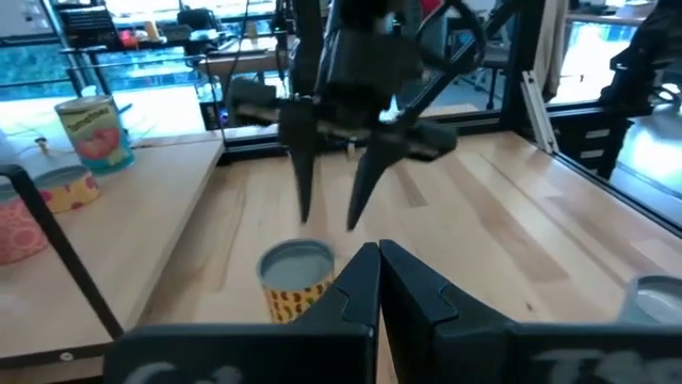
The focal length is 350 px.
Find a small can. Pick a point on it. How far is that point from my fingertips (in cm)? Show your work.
Where the fingertips would meet: pixel (376, 255), depth ≈ 11.0 cm
Small can: pixel (88, 113), depth ≈ 45.6 cm
Ahead = object depth - fingertip depth = 45.6 - 11.0 = 34.6 cm
Right of the fingertips ≈ -35.2 cm
Down from the fingertips ≈ -12.8 cm
Total distance = sqrt(ahead^2 + right^2 + down^2) = sqrt(34.6^2 + (-35.2)^2 + (-12.8)^2) = 51.0 cm
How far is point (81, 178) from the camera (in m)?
0.414
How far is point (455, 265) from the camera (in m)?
0.354
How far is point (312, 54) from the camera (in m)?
0.501
